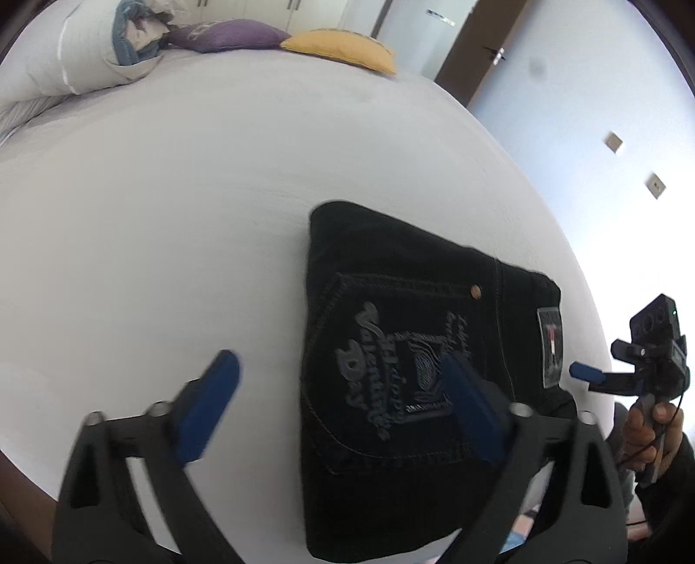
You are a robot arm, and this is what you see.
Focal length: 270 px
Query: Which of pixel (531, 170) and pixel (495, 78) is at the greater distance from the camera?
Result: pixel (495, 78)
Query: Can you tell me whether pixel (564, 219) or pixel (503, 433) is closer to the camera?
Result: pixel (503, 433)
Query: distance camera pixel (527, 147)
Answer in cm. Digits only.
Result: 134
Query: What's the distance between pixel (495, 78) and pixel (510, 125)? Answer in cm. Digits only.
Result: 69
